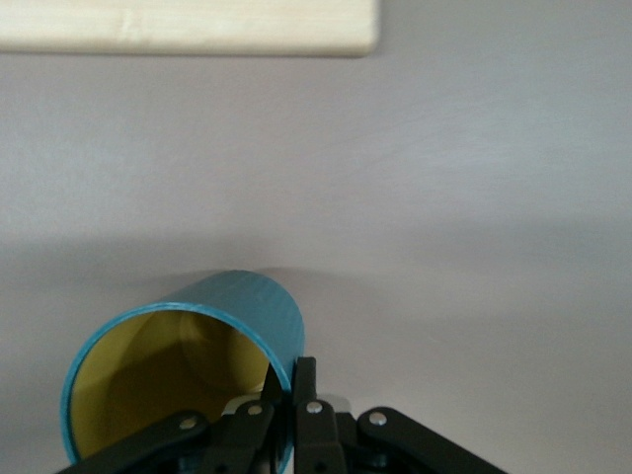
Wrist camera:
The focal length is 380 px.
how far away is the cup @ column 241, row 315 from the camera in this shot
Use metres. Approx. 0.136 metres.
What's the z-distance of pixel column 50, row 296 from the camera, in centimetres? Approx. 24.5 centimetres.
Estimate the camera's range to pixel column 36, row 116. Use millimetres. Approx. 234 millimetres.
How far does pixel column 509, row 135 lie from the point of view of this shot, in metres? Approx. 0.249 metres.
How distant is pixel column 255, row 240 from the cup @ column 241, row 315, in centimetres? Approx. 11.5 centimetres.
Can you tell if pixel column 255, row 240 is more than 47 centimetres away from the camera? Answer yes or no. No.
